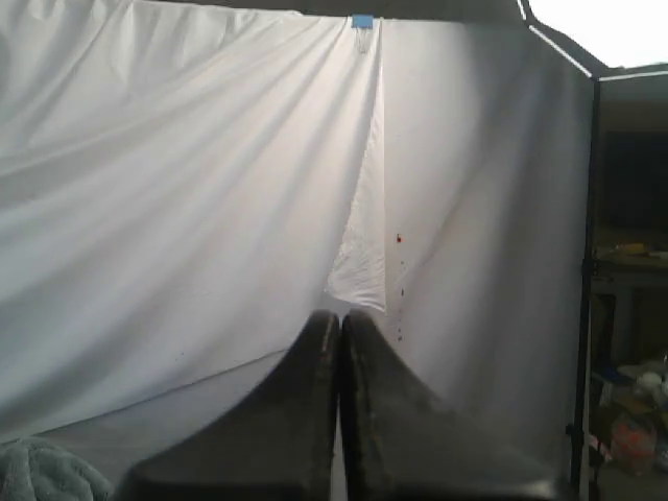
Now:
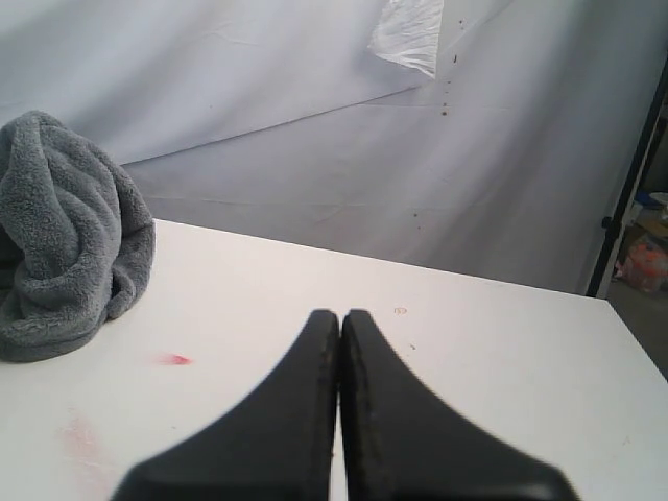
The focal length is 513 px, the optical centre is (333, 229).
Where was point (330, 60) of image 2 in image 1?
[292, 301]
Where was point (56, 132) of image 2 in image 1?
[43, 454]
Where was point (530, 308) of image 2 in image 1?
out of view
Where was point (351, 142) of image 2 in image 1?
hidden
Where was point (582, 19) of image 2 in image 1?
[502, 252]
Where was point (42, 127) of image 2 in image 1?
[31, 454]
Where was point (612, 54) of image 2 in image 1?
[534, 278]
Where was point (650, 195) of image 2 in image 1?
[618, 370]
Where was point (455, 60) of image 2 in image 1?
[402, 293]
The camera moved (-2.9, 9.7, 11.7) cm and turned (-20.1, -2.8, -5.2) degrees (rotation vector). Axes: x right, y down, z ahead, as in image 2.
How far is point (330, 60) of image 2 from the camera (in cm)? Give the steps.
Same point in image 1: (292, 301)
Lens distortion: small
Without the rotation = (292, 301) rotated by (20.1, 2.8, 5.2) degrees = (319, 116)
Shift in y = 116 - 60 = 56 px
Pixels from centre = 116 - 229 = -113 px
Depth = (focal length · move down - pixels from centre · move ahead) / shift = (513 · 9.7 - (-113) · 11.7) / 56 = (4976.1 - (-1322.1)) / 56 = 6298.2 / 56 = 112.5 cm
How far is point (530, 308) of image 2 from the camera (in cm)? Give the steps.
Same point in image 1: out of view, so can't triangulate
Estimated depth ≈ 63.6 cm
